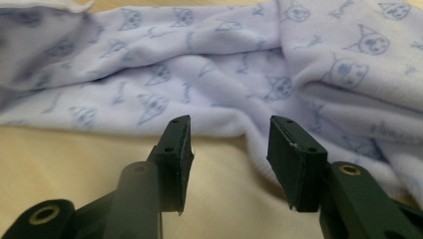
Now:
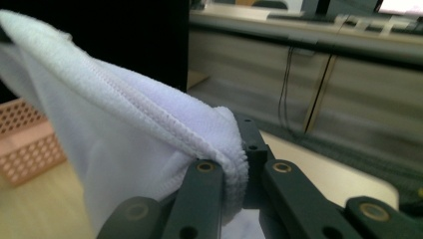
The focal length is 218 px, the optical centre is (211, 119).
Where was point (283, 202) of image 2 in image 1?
on the gripper
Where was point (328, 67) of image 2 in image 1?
out of view
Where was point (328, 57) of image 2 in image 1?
out of view
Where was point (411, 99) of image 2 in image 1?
out of view
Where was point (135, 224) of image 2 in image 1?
on the gripper
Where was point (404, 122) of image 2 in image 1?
out of view
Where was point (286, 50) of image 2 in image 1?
out of view
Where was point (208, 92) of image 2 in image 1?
out of view
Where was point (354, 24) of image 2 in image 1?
out of view
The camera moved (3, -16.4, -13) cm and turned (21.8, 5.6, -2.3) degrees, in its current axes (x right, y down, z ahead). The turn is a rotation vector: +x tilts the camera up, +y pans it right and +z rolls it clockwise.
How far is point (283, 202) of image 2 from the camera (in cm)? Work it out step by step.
Match in image 1: it moves with the camera, so can't triangulate
Estimated depth ≈ 5.7 cm
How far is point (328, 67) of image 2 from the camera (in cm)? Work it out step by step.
Match in image 1: out of view, so can't triangulate
Estimated depth ≈ 129.9 cm
